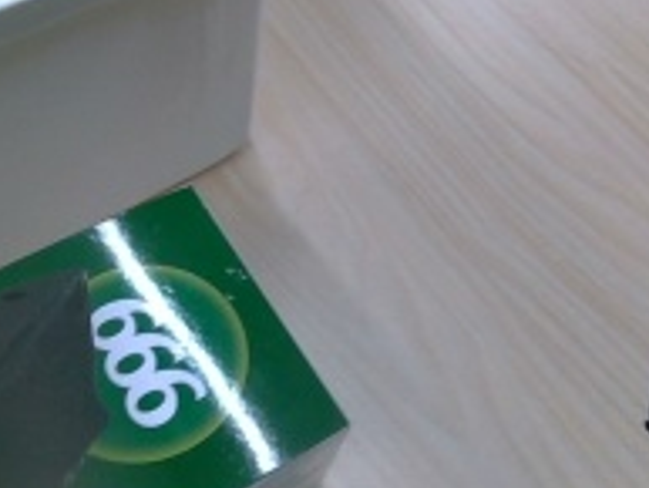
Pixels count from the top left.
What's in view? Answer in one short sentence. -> A green box with a round logo, a pale container, a dark gripper finger and a light wood-grain surface are in view.
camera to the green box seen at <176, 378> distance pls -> 7.2 in
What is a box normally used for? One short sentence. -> A box is normally used to hold, store or carry things.
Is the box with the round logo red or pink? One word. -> Green
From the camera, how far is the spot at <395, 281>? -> 11.4 in
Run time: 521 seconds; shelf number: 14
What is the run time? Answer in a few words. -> 521 seconds
